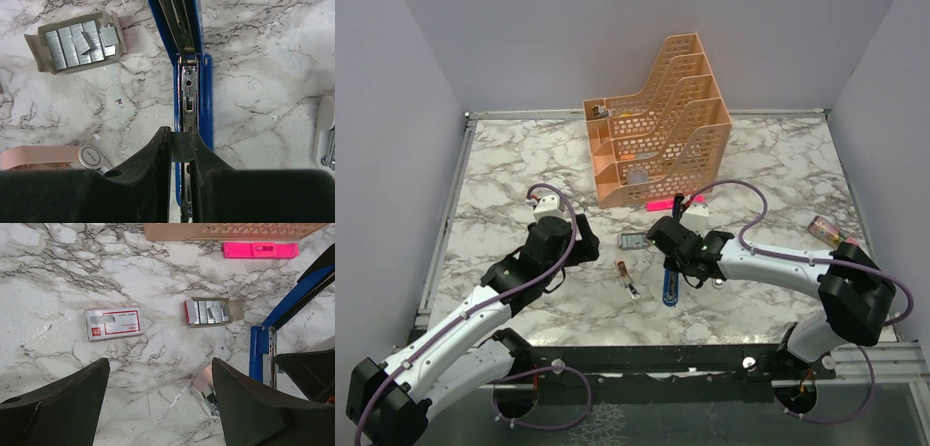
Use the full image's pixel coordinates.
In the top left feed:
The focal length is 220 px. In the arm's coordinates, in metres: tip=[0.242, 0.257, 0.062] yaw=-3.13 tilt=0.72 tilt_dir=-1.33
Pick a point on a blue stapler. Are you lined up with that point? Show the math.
Blue stapler: at (205, 83)
Spot straight below the gripper: (180, 132)
Error right in the picture ≈ 0.012 m
Error up in the picture ≈ 0.030 m
Picture right, in the arm's axes = (cos(yaw), sin(yaw)) = (cos(-3.13), sin(-3.13)) = (-1.000, -0.012)
Picture up, in the arm's axes = (-sin(yaw), cos(yaw)) = (0.012, -1.000)
Move = error right * picture right + error up * picture up = 0.012 * (-1.000, -0.012) + 0.030 * (0.012, -1.000) = (-0.012, -0.030) m
Goal = tip + move = (0.242, 0.257) + (-0.012, -0.030) = (0.230, 0.227) m
Length of the move = sqrt((-0.012)^2 + (-0.030)^2) = 0.032 m
Lined up (within 0.02 m)? 0.032 >= 0.02, so no
